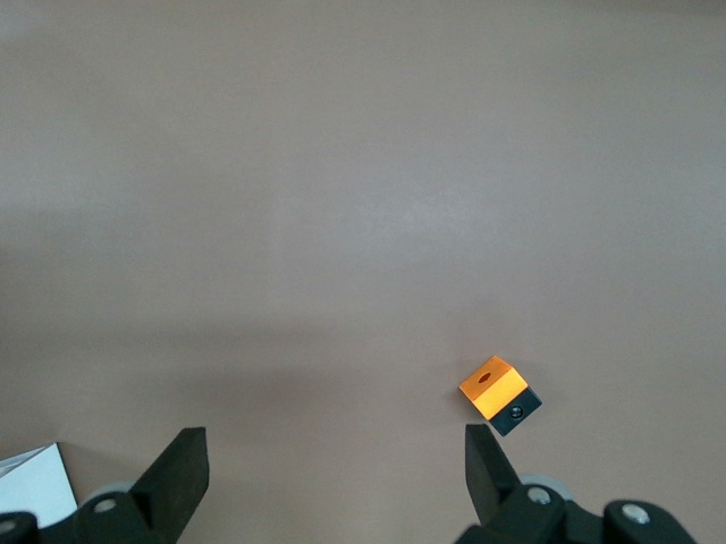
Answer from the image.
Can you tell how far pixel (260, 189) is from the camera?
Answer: 24.6 inches
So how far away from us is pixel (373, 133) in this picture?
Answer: 24.7 inches
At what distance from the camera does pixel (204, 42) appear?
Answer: 24.1 inches
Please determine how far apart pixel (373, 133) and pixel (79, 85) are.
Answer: 16.4 inches
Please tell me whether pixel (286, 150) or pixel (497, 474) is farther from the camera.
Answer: pixel (286, 150)
